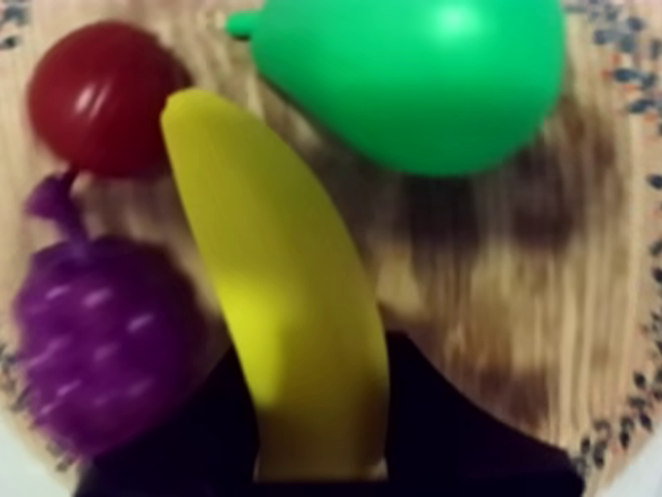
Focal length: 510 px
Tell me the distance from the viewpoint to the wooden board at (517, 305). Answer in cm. about 17.8 cm
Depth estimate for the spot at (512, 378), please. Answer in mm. about 186 mm
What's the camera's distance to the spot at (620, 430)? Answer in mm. about 180 mm
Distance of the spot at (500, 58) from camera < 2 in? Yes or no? no
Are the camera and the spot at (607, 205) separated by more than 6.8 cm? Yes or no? yes
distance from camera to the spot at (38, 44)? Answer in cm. about 15.6 cm
